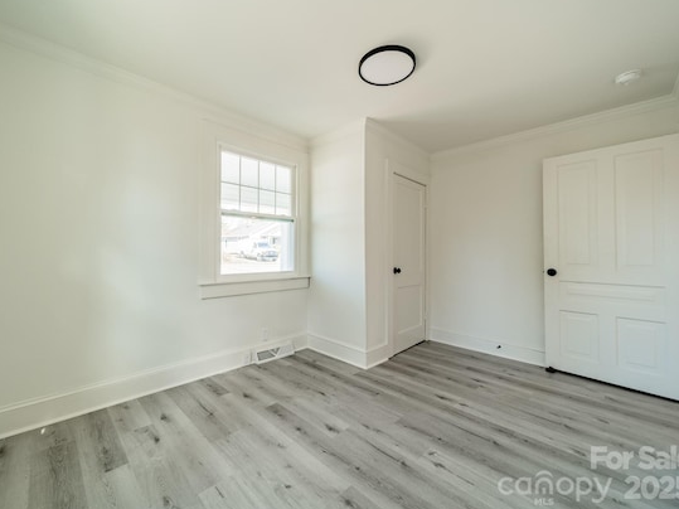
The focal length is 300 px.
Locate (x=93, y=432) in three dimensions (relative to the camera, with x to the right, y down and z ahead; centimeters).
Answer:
(-160, 115, 182)

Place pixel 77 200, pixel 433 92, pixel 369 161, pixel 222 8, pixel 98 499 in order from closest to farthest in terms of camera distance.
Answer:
pixel 98 499 → pixel 222 8 → pixel 77 200 → pixel 433 92 → pixel 369 161

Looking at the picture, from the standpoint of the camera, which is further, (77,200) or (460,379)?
(460,379)

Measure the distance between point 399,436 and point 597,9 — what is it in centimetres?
277

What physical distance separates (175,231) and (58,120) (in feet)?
3.49

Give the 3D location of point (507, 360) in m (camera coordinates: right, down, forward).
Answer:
(1.82, 1.17, 3.46)

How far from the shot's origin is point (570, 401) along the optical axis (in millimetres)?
2545

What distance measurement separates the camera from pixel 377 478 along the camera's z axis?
160 cm

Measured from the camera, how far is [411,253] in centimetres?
383

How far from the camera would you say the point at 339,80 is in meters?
2.38

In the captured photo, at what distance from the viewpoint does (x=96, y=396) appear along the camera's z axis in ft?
6.80

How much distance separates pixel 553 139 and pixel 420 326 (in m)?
2.57

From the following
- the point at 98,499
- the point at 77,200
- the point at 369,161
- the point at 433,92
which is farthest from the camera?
the point at 369,161

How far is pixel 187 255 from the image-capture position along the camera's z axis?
2.58 meters

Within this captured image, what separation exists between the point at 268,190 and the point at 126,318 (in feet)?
6.04

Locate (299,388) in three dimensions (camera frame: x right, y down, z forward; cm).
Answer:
(-36, 115, 256)

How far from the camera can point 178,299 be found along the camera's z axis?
2528 mm

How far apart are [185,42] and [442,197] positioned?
327cm

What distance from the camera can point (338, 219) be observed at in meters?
3.33

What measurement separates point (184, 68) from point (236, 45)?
52 cm

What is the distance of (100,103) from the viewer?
82.1 inches

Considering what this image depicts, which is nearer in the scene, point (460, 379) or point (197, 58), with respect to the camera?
point (197, 58)
